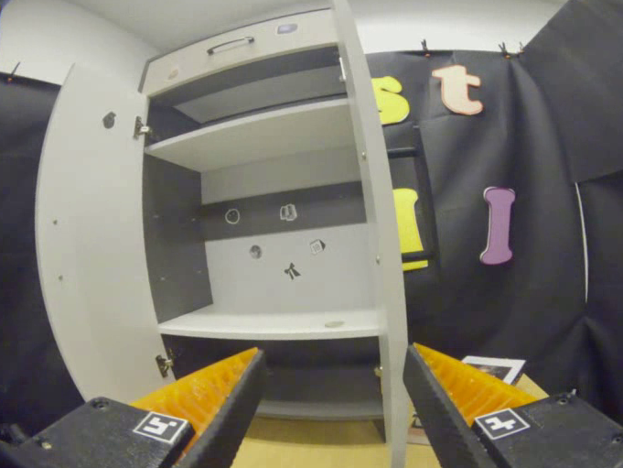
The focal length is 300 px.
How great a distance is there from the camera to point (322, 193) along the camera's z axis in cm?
74.8

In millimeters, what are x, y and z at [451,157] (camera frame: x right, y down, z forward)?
(485, -304, 909)

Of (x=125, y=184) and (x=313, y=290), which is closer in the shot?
(x=125, y=184)

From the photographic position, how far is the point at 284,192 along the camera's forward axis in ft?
2.539

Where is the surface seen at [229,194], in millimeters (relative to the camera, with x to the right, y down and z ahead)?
(-237, -128, 814)

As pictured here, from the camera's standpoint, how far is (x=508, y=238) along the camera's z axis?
0.847m

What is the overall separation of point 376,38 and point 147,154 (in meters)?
1.117

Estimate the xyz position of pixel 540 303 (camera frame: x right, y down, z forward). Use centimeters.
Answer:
(83.7, 28.9, 80.8)

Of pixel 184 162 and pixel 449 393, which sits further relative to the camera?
pixel 184 162

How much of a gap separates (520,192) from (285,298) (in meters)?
0.879

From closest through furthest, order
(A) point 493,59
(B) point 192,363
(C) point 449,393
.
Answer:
1. (C) point 449,393
2. (B) point 192,363
3. (A) point 493,59

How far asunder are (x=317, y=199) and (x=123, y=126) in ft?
1.699

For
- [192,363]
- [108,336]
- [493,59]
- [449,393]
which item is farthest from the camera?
[493,59]

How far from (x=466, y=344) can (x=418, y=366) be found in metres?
1.015

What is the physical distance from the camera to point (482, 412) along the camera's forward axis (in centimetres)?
7.2

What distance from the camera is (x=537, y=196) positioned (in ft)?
2.638

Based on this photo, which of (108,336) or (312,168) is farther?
(312,168)

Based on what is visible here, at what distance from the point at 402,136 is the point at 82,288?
41.61 inches

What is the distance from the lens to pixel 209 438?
0.068m

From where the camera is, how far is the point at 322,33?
1.573 feet

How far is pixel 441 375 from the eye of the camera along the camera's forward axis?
0.107m

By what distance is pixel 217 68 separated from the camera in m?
0.523

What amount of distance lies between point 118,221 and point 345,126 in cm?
52.4
